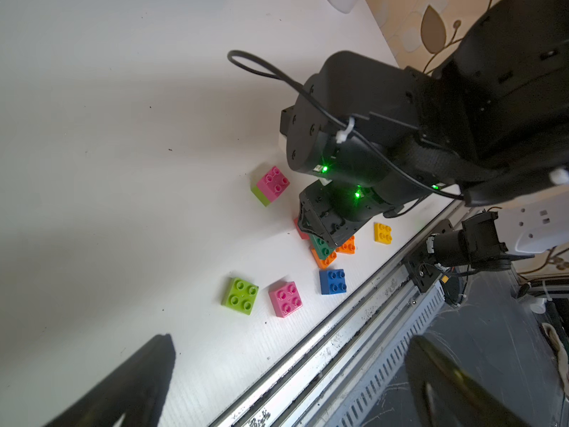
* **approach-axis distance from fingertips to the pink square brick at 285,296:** 158 mm.
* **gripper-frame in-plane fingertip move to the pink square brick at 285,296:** Left: 4 mm / down: 134 mm.
